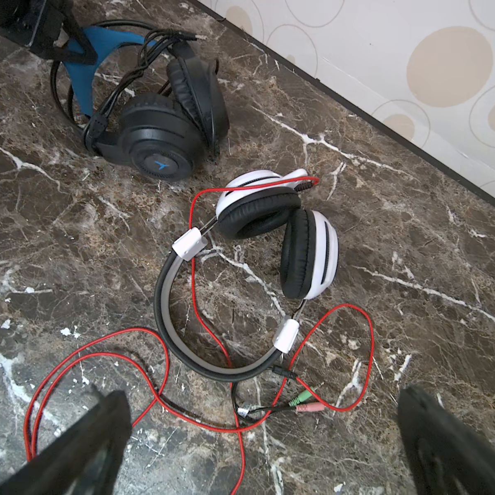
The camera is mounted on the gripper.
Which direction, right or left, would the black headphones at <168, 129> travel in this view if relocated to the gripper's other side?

right

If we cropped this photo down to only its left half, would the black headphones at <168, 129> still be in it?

yes

